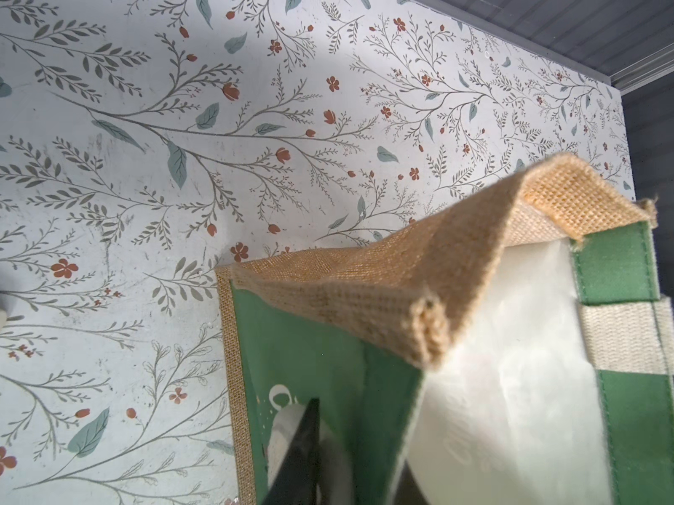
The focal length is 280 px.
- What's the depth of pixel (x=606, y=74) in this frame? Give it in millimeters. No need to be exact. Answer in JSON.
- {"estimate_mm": 620}
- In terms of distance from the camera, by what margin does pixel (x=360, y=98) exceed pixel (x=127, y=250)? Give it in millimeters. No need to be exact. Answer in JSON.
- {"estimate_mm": 104}
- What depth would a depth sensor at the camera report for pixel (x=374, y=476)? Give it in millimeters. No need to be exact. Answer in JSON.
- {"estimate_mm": 67}
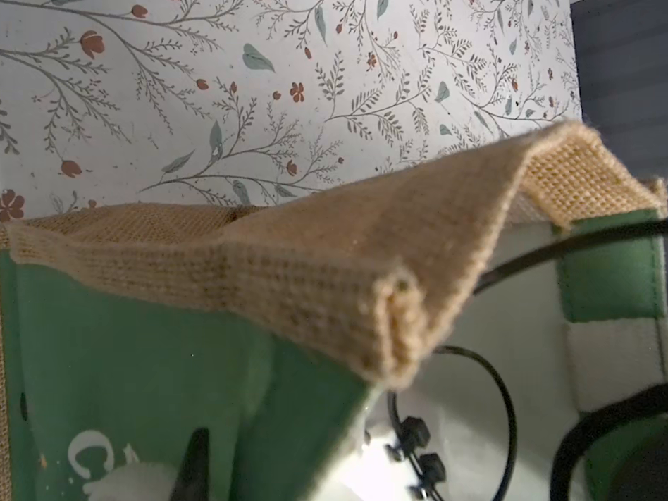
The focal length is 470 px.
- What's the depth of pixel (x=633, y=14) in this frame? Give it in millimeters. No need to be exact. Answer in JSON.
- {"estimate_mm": 793}
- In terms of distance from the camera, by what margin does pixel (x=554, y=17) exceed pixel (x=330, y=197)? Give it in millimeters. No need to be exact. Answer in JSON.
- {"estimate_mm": 662}
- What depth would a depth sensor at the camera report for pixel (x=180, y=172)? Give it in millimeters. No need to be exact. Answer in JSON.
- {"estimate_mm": 299}
